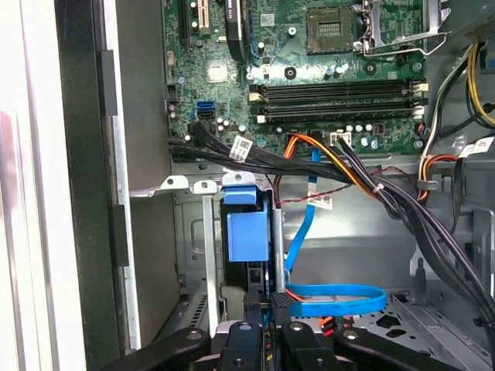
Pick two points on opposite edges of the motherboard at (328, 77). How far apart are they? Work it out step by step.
Real size ~ 24.7 cm
Edge pixels: (166, 77), (424, 77)
Apparent size = 424 - 166 = 258 px
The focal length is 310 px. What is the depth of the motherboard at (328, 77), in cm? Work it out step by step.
Distance = focal length * real size / apparent size = 310 * 24.7 / 258 = 29.7 cm
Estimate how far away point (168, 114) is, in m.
0.296
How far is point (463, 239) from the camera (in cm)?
29.5
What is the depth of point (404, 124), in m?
0.293
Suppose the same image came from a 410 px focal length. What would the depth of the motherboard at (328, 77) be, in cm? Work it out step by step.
Distance = focal length * real size / apparent size = 410 * 24.7 / 258 = 39.3 cm
